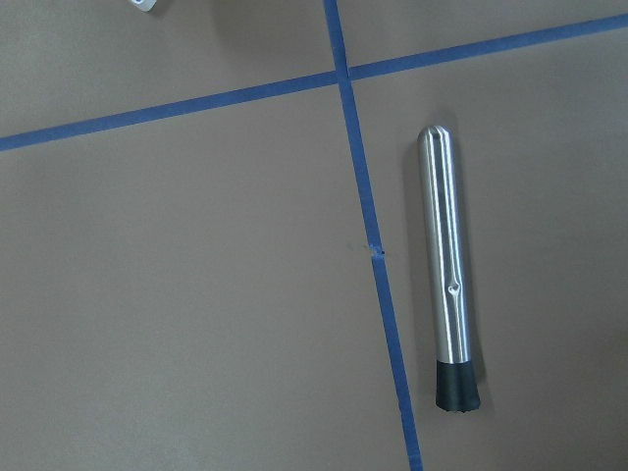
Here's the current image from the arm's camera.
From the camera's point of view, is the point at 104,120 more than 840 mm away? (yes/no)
no
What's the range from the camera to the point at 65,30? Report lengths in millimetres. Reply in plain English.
About 343 mm from the camera.
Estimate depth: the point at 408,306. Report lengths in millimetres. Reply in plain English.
353 mm from the camera.
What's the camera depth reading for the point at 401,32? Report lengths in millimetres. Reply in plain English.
It's 339 mm away.
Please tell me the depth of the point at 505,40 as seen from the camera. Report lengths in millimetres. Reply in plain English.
Maybe 339 mm.
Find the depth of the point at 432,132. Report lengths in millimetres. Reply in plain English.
Estimated at 330 mm.
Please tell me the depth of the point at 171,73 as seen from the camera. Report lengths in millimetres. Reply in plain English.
Roughly 344 mm.
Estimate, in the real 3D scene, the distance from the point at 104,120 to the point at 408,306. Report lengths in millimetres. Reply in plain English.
About 273 mm apart.
